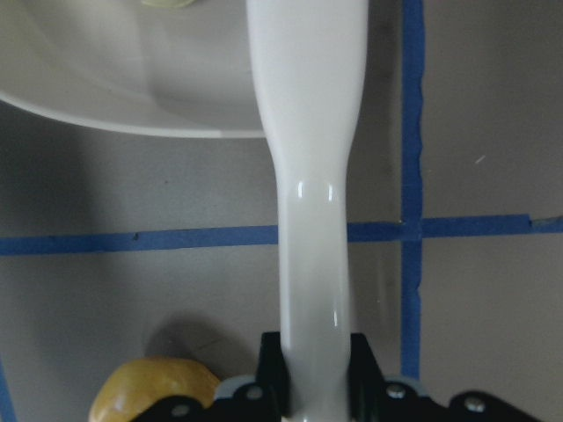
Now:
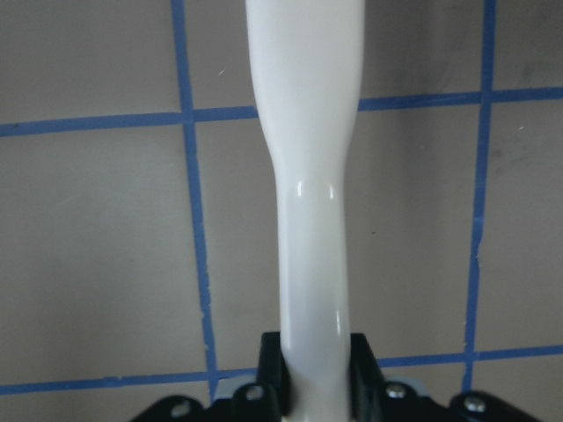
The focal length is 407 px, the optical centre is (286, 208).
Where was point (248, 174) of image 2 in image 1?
[503, 319]
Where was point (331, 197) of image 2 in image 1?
moved
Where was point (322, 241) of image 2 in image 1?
moved
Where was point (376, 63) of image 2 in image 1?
out of view
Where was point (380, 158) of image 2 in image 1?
out of view
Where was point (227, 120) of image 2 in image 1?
[480, 235]
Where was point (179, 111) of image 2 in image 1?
[400, 218]
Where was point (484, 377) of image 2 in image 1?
out of view
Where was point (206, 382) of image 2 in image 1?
out of view
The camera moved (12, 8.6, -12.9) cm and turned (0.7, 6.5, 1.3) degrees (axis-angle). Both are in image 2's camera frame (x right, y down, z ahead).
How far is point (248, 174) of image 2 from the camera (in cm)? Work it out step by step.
Match in image 1: (503, 319)
Lens distortion: small
With the camera's turn undone = (503, 319) rotated by (-0.7, -6.5, -1.3) degrees = (450, 314)
Shift in x = 450 - 248 = 202 px
Pixels from centre = 450 - 286 = 164 px
Depth = (focal length × move right - pixels from centre × move ahead) / shift = (407 × 12 - 164 × (-12.9)) / 202 = (4884 - (-2115.6)) / 202 = 6999.6 / 202 = 34.7 cm
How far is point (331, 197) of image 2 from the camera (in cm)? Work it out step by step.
Match in image 1: it moved, so can't triangulate
Estimated depth ≈ 13.8 cm
